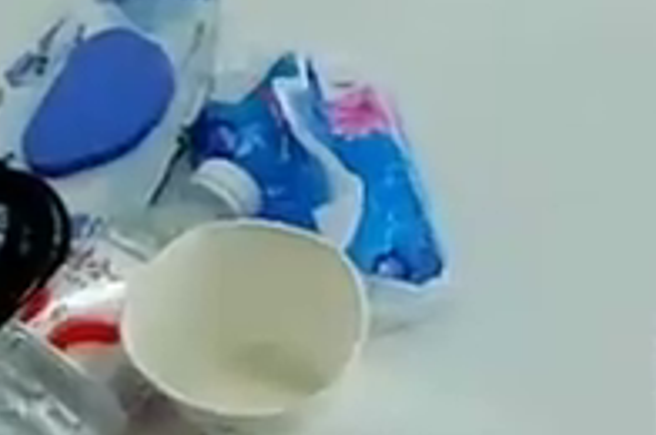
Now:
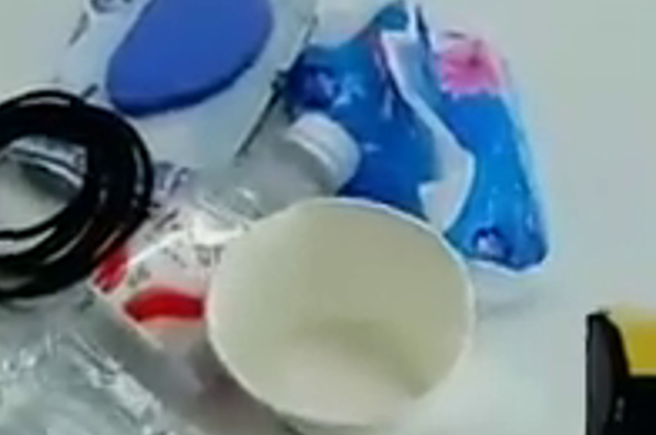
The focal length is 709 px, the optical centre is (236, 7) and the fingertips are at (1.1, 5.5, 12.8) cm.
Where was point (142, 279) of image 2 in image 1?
[62, 311]
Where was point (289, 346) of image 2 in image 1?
[200, 354]
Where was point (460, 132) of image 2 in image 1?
[351, 163]
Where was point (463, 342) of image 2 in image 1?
[358, 337]
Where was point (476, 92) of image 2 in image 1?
[368, 132]
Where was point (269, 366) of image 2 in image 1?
[182, 372]
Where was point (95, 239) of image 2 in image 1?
[18, 286]
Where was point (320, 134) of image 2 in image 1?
[222, 175]
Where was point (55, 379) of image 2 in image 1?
out of view
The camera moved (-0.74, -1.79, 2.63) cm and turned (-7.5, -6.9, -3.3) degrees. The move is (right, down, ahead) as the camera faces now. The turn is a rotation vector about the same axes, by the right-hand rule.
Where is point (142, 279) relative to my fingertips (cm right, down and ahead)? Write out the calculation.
Match in image 1: (62, 311)
Lens distortion: too large to triangulate
Estimated depth ≈ 23.3 cm
Right of the camera ≈ -3.3 cm
Down from the camera ≈ 9.5 cm
Offset = (right, down, depth) - fingertips = (-3.3, 9.5, 23.3) - (1.1, 5.5, 12.8) = (-4.4, 4.0, 10.5) cm
If I closed now, would that point be between the fingertips? no
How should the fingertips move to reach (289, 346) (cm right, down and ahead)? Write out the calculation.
Match in image 1: (200, 354)
Lens distortion: too large to triangulate
Estimated depth ≈ 25.1 cm
Right of the camera ≈ 2.1 cm
Down from the camera ≈ 13.1 cm
Offset = (right, down, depth) - fingertips = (2.1, 13.1, 25.1) - (1.1, 5.5, 12.8) = (1.0, 7.6, 12.3) cm
If I closed now, would that point be between the fingertips? no
